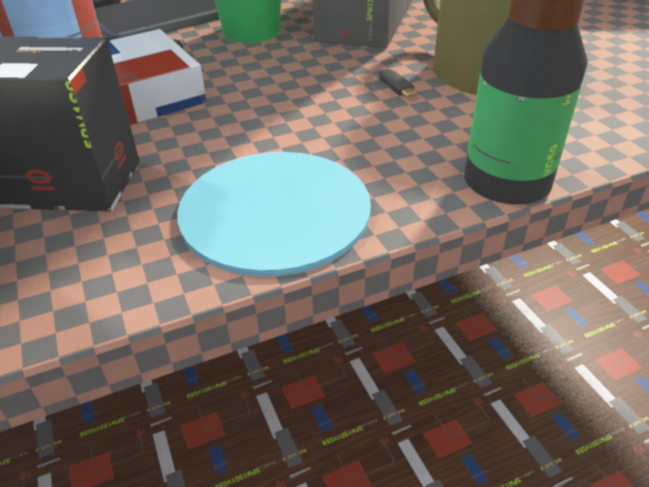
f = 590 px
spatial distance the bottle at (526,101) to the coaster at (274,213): 12.9 cm
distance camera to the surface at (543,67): 25.7 cm
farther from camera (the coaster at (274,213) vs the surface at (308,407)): the surface at (308,407)
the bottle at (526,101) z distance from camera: 26.6 cm
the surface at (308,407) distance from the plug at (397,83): 65.1 cm
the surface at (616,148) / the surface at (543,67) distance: 11.4 cm
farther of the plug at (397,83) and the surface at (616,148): the plug at (397,83)
